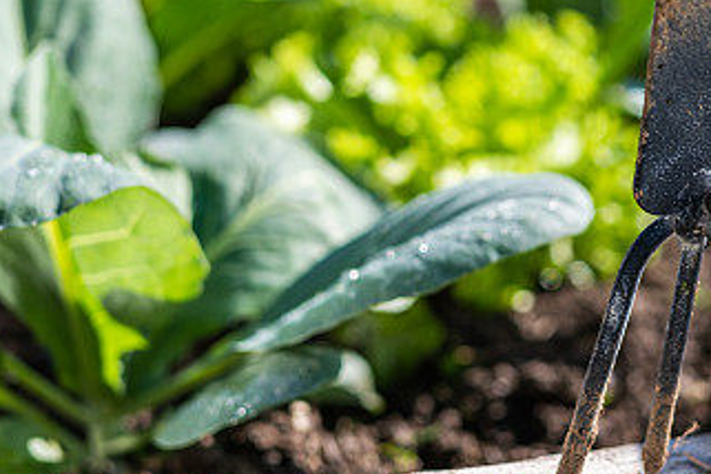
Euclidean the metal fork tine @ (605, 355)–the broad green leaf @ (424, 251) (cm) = 7.0
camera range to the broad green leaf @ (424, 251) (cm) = 73.8
